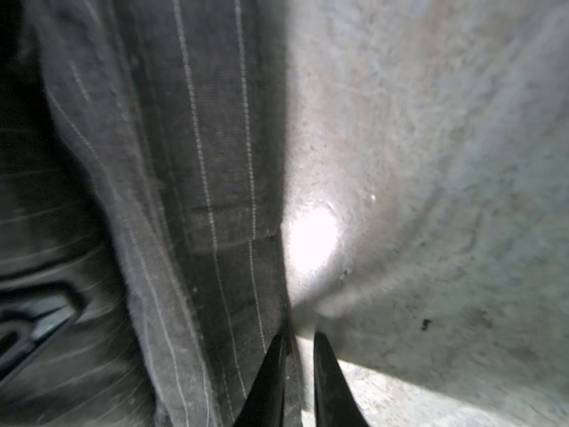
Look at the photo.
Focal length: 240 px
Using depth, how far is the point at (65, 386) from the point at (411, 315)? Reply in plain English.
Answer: The point at (65, 386) and the point at (411, 315) are 0.125 m apart.
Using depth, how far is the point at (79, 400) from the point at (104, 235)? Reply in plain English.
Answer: The point at (79, 400) and the point at (104, 235) are 0.063 m apart.
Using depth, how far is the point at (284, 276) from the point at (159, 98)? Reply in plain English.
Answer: The point at (284, 276) and the point at (159, 98) are 0.065 m apart.
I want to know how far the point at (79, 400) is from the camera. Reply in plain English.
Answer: The range from the camera to the point at (79, 400) is 0.099 m.
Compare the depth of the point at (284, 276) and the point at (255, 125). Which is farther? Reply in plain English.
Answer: Checking the point at (284, 276) against the point at (255, 125), the farther from the camera turns out to be the point at (284, 276).
